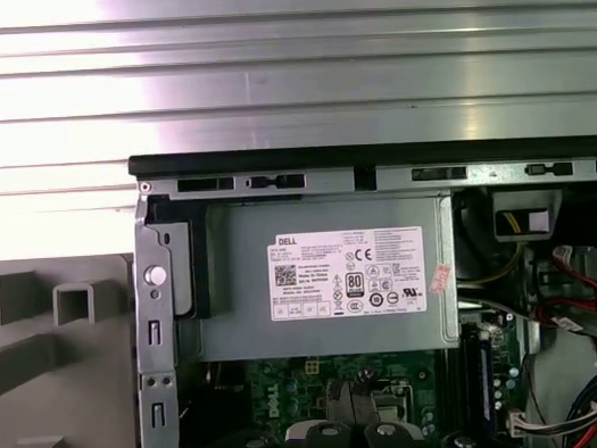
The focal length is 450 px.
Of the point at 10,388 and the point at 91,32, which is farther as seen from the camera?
the point at 91,32

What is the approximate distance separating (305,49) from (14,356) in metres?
0.33

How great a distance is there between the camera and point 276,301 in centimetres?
22.4

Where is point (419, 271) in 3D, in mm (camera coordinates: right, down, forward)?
(60, 23, 222)

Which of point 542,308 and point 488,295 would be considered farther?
point 488,295

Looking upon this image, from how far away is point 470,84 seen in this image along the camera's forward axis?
1.252 feet

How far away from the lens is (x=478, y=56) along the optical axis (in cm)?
38.2

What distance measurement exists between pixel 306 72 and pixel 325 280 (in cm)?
22.6

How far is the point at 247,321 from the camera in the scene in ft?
0.73

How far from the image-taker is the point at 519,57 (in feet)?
1.25

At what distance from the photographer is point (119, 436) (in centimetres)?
37.5

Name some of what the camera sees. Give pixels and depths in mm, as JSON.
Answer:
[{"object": "table slats", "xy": [299, 47], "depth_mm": 386}, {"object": "power supply", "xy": [334, 287], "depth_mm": 223}]

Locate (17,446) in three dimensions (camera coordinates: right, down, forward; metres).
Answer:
(-0.224, 0.178, 0.368)

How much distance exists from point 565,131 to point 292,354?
0.32m

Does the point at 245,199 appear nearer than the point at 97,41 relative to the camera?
Yes

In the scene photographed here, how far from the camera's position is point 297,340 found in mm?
223

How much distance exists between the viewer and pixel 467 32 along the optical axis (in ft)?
1.25
